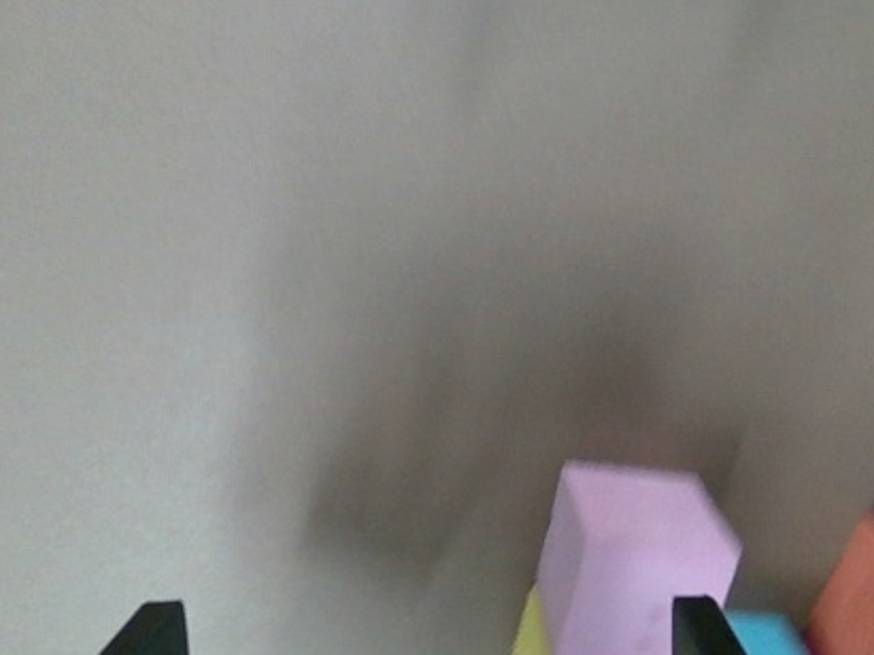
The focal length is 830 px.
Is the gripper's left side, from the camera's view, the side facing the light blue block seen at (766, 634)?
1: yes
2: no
2
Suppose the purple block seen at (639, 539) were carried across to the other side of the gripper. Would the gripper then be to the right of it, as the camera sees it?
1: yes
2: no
1
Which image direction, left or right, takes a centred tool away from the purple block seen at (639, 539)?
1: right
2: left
2
